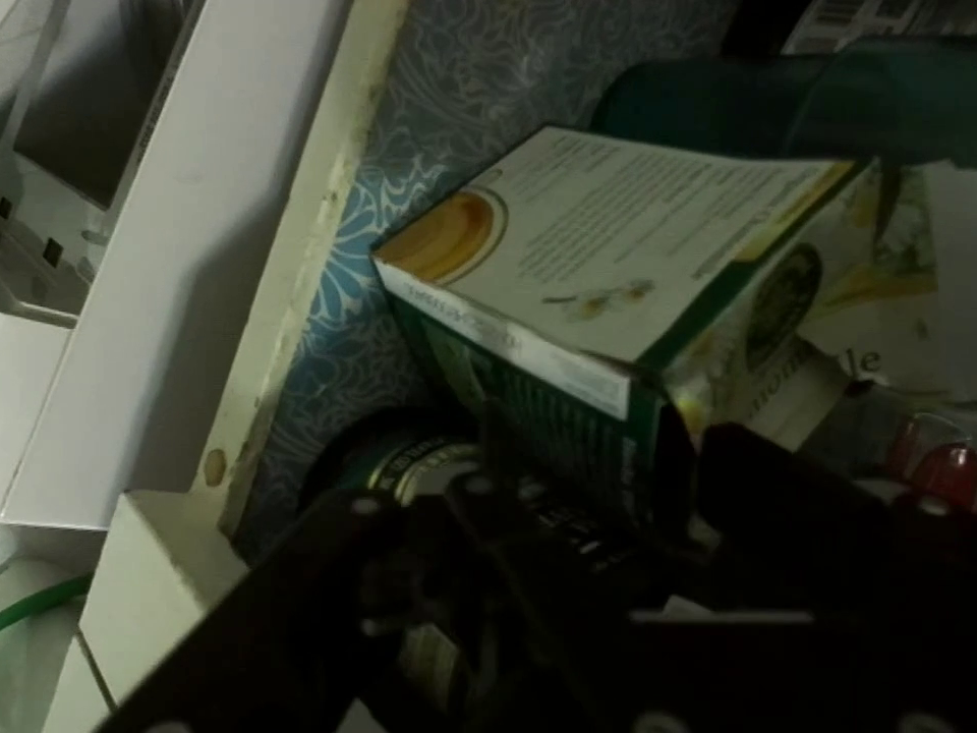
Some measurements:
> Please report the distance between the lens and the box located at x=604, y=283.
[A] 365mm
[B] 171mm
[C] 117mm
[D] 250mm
B
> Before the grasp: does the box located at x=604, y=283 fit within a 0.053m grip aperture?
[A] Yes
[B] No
B
